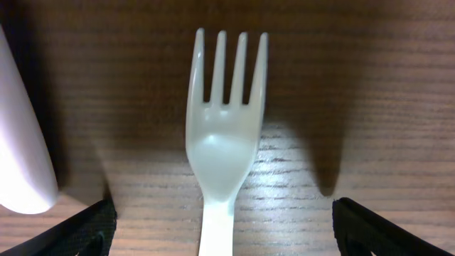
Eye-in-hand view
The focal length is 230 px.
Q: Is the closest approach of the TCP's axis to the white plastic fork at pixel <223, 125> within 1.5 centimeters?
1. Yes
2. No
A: 2
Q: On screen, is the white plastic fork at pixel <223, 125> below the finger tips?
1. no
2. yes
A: 1
